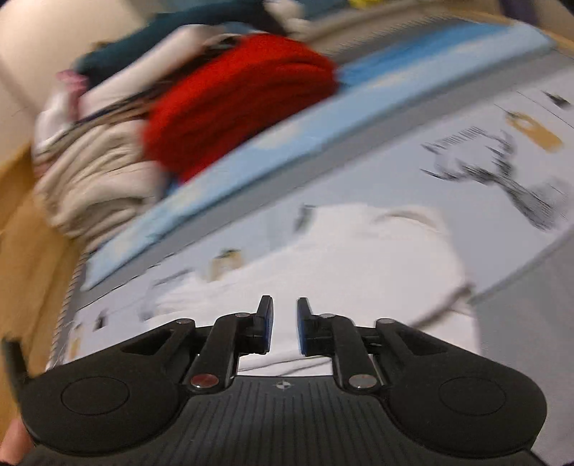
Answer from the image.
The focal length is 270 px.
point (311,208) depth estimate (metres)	0.470
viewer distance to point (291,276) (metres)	0.402
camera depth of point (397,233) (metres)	0.350
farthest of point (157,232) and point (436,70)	point (157,232)
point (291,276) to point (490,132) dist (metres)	0.443
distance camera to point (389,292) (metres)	0.308
